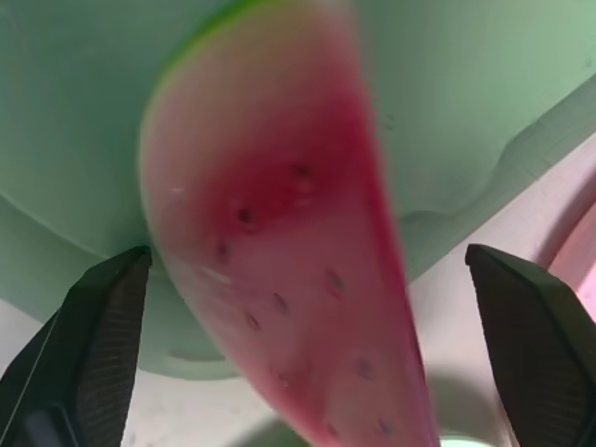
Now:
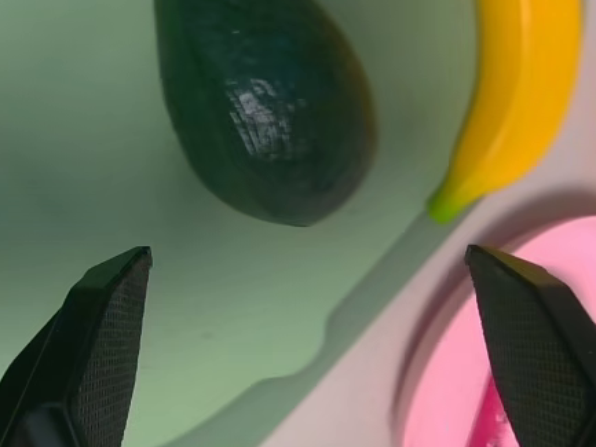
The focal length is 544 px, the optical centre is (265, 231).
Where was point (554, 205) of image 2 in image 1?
out of view
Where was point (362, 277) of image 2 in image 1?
[559, 101]
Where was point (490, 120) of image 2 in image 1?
out of view
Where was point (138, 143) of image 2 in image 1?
out of view
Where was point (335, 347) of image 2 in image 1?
[502, 189]
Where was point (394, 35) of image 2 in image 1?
out of view
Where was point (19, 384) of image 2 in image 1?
on the gripper
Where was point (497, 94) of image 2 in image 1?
out of view
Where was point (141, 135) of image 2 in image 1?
out of view
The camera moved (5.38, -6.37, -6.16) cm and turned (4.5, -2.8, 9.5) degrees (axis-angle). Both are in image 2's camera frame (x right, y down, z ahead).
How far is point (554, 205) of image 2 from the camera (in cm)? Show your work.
Same point in image 1: out of view, so can't triangulate
Depth by eye: about 26.9 cm
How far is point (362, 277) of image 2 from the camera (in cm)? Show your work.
Same point in image 1: (559, 101)
Lens distortion: small
Without the rotation = (559, 101) rotated by (-4.5, 2.8, -9.5) degrees = (566, 93)
Shift in x = 566 - 362 = 204 px
Pixels from centre = 566 - 265 = 301 px
Depth = (focal length * move right - pixels from centre * move ahead) / shift = (544 * 5.38 - 301 * (-6.16)) / 204 = (2926.72 - (-1854.16)) / 204 = 4780.88 / 204 = 23.4 cm
